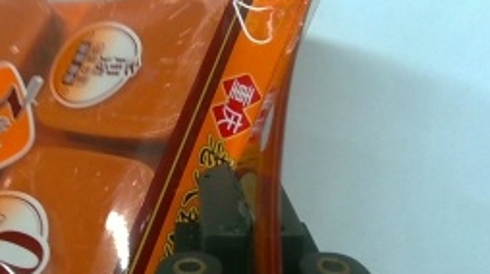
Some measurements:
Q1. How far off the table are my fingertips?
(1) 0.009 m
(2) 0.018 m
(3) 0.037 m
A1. (3) 0.037 m

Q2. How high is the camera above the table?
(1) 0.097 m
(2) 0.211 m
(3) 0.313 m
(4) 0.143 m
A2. (4) 0.143 m

